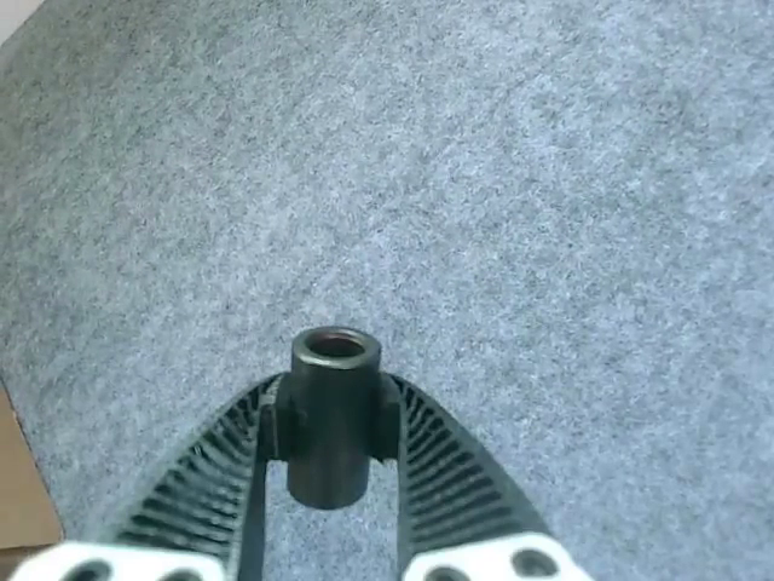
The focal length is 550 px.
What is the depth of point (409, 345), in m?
0.190
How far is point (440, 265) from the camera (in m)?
0.196
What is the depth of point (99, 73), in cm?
30.4
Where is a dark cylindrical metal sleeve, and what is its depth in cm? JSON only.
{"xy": [331, 386], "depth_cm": 11.0}
